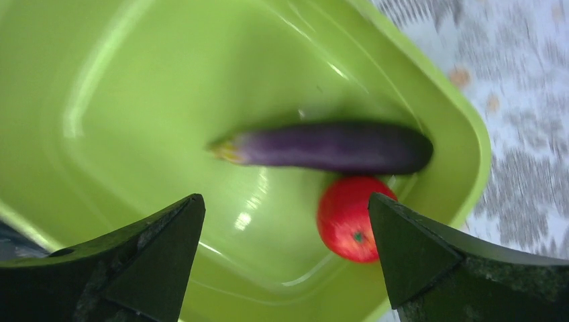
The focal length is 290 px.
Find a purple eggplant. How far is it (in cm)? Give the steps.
Position in the image: (348, 147)
Opposite edges: (321, 170), (323, 123)
Span in the image = sqrt((323 - 321)^2 + (170 - 123)^2) = 47 px
Physical span ≈ 4.1 cm
Distance = focal length * physical span / span in the image = 290 * 4.1 / 47 = 25.3 cm
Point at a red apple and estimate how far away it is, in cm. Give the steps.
Position in the image: (342, 219)
Opposite edges: (341, 256), (365, 176)
Span in the image = sqrt((365 - 341)^2 + (256 - 176)^2) = 84 px
Physical span ≈ 7.2 cm
Distance = focal length * physical span / span in the image = 290 * 7.2 / 84 = 24.9 cm
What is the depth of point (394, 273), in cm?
11.4
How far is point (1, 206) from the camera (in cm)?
21.5
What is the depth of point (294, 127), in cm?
25.3
